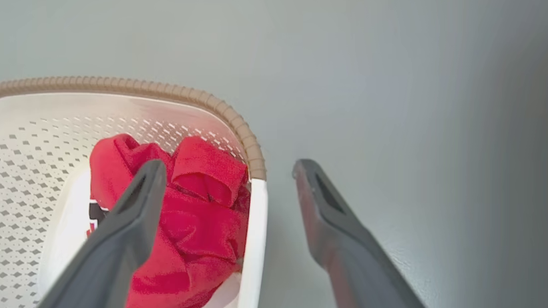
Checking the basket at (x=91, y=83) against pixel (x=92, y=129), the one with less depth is the basket at (x=91, y=83).
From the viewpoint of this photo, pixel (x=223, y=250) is 257 mm away.
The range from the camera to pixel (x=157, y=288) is 225 mm.
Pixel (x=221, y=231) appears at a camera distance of 261 mm.
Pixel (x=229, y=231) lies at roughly 264 mm from the camera.
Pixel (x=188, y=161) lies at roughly 241 mm from the camera.
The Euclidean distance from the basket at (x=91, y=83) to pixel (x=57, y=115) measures 70 mm.
